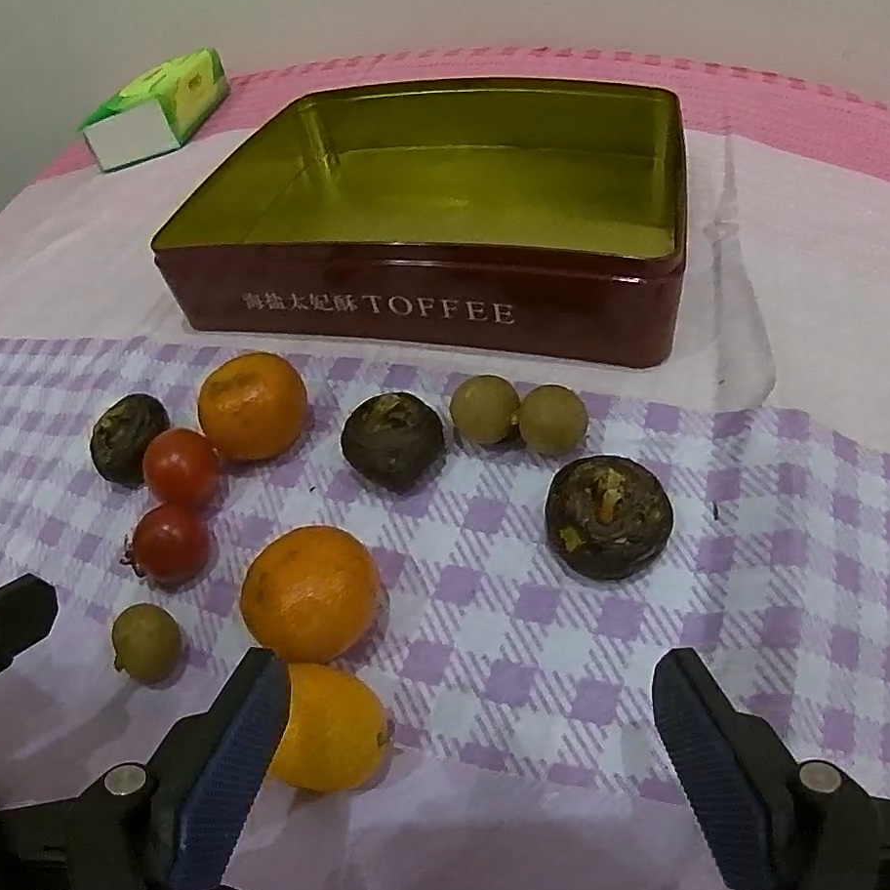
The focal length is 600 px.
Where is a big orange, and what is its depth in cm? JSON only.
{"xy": [307, 594], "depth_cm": 15.5}
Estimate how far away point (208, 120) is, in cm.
45.1
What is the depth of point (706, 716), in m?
0.085
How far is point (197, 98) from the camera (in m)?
0.426
